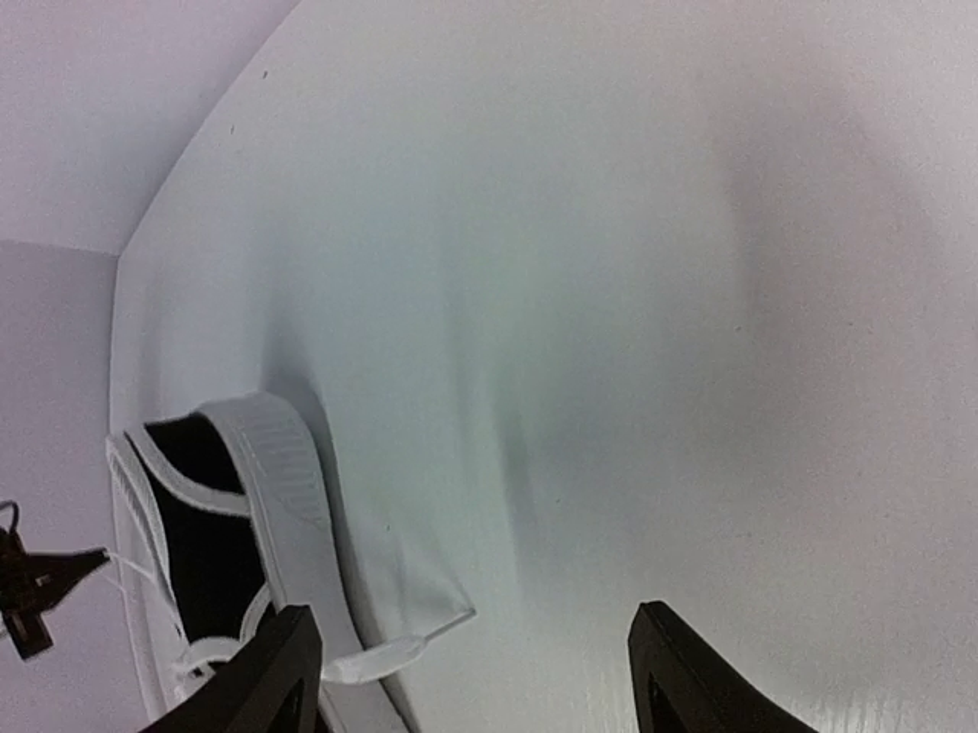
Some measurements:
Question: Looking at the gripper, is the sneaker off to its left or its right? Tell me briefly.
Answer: Left, I think.

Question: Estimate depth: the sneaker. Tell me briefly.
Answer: Around 18.3 centimeters.

